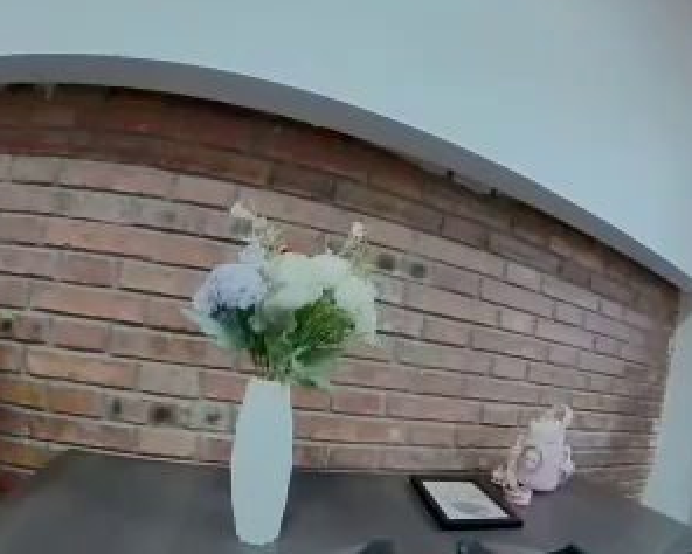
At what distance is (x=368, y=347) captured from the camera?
70.8cm

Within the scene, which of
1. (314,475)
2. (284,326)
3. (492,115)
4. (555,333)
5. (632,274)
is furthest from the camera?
(632,274)

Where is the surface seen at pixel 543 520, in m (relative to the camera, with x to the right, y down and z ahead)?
(0.346, 0.424, 0.461)

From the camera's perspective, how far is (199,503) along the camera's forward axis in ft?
1.49

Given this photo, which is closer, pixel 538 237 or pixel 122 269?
pixel 122 269

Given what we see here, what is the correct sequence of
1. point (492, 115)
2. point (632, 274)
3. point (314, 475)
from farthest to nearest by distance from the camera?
point (632, 274) → point (492, 115) → point (314, 475)

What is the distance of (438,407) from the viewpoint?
2.353 feet

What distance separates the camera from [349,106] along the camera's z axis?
0.63 metres

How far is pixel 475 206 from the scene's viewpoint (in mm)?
807

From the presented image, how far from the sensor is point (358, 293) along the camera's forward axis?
14.54 inches

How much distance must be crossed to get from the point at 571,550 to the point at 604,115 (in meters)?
1.00

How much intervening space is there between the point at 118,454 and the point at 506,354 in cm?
86.1

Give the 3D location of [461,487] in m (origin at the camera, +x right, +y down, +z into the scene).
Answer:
(0.221, 0.413, 0.587)

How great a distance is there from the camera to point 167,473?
1.776 ft

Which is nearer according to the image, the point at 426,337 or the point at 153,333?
the point at 153,333

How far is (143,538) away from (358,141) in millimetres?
775

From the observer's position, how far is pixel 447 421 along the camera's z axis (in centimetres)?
71.6

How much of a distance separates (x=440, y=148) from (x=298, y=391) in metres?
0.54

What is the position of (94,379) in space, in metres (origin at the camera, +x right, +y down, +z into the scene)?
(-0.474, 0.160, 0.598)

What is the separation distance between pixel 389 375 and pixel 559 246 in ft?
1.90

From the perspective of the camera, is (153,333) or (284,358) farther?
(153,333)

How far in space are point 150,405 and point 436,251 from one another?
2.125ft

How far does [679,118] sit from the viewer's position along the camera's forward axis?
0.89 m
